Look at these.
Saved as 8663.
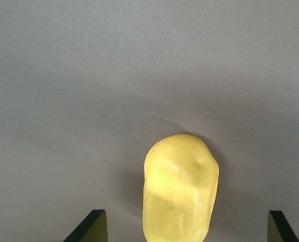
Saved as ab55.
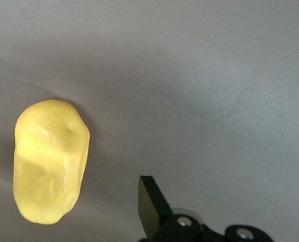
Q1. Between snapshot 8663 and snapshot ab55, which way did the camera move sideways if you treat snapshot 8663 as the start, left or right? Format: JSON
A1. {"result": "right"}

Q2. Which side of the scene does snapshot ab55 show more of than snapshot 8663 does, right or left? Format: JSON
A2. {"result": "right"}

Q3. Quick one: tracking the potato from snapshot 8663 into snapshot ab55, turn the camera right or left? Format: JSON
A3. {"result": "left"}

